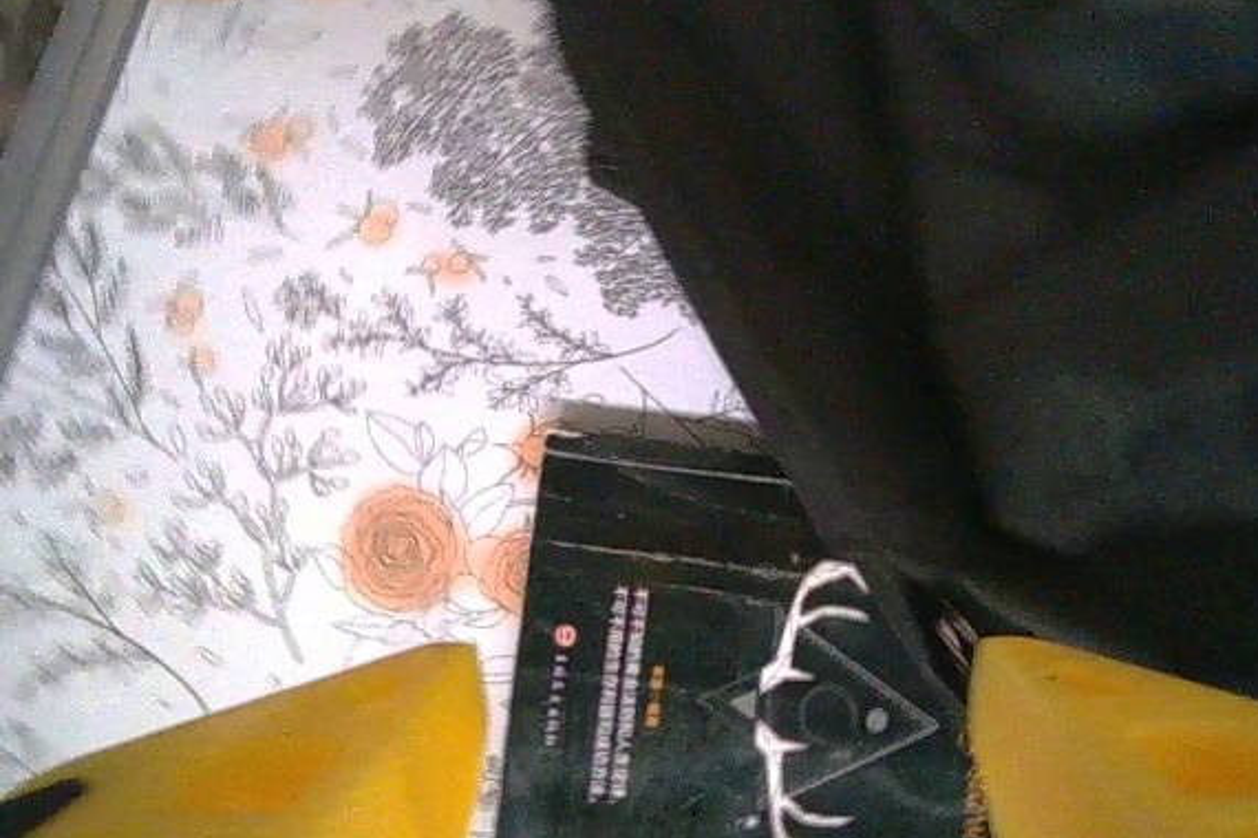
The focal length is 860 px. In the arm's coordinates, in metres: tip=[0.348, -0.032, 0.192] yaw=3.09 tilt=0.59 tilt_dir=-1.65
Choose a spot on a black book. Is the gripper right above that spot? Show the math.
Black book: at (663, 596)
Going straight down, the gripper lands at: (719, 558)
Gap right in the picture ≈ -0.017 m
Gap up in the picture ≈ -0.010 m
Picture right, in the arm's axes = (cos(yaw), sin(yaw)) = (cos(3.09), sin(3.09)) = (-0.999, 0.052)
Picture up, in the arm's axes = (-sin(yaw), cos(yaw)) = (-0.052, -0.999)
Move = gap right · picture right + gap up · picture up = -0.017 · (-0.999, 0.052) + (-0.010) · (-0.052, -0.999) = (0.018, 0.009) m
Target = tip + move = (0.348, -0.032) + (0.018, 0.009) = (0.366, -0.023) m
Length of the move = √(0.018² + 0.009²) = 0.02012 m
Lined up (within 0.02 m)? 0.02012 ≥ 0.02, so no
